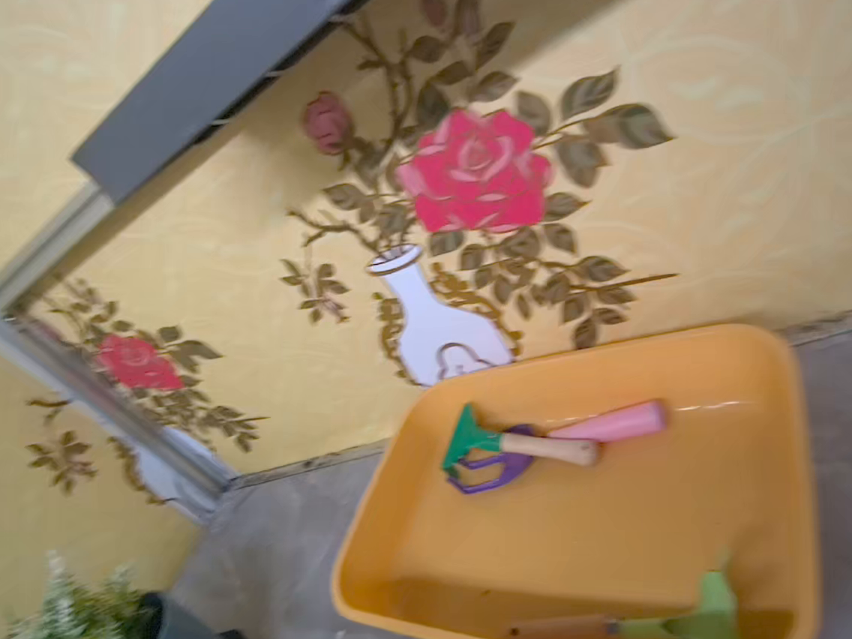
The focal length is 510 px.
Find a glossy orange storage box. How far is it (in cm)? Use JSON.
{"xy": [610, 536], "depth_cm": 40.3}
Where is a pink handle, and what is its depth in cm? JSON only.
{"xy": [640, 421], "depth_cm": 43.6}
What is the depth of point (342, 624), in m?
0.51
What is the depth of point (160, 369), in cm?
74.7
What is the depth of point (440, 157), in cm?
44.3
